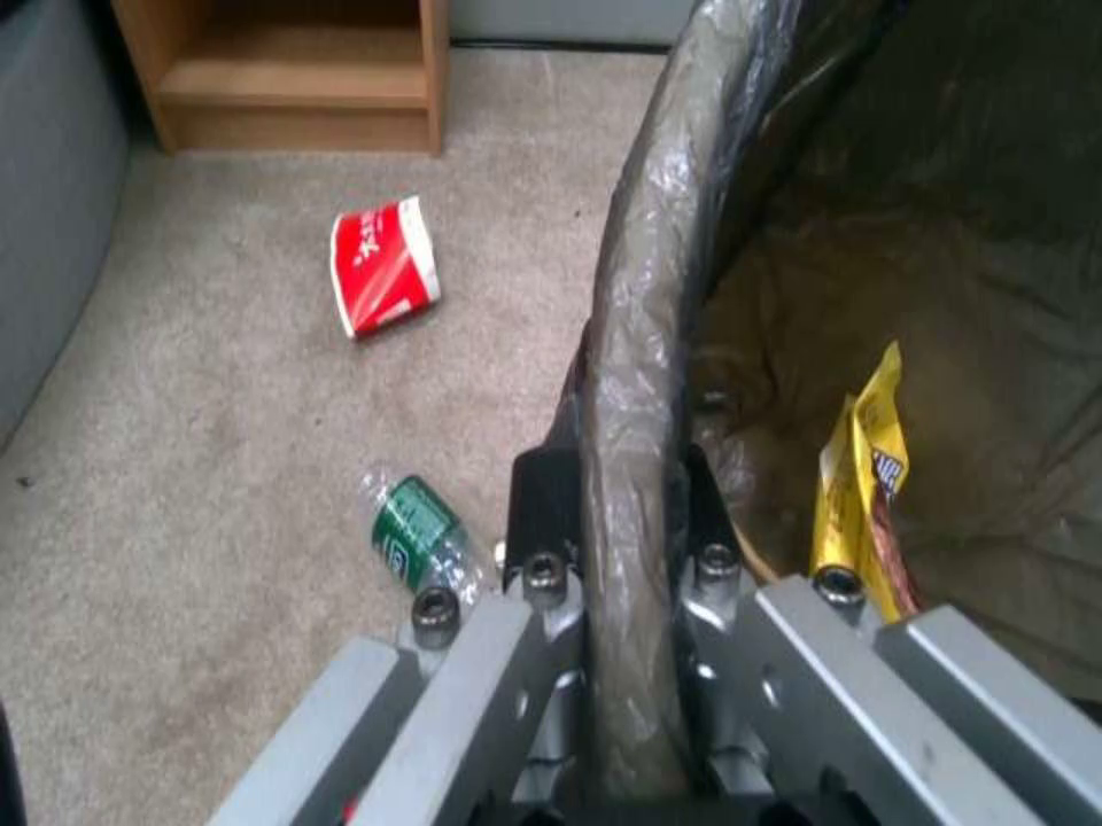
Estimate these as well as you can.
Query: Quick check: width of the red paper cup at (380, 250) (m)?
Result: 0.109 m
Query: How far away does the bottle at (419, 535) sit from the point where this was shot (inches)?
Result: 17.6 in
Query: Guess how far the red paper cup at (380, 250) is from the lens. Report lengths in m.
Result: 0.618 m
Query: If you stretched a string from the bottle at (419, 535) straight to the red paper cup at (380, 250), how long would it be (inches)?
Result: 11.1 in
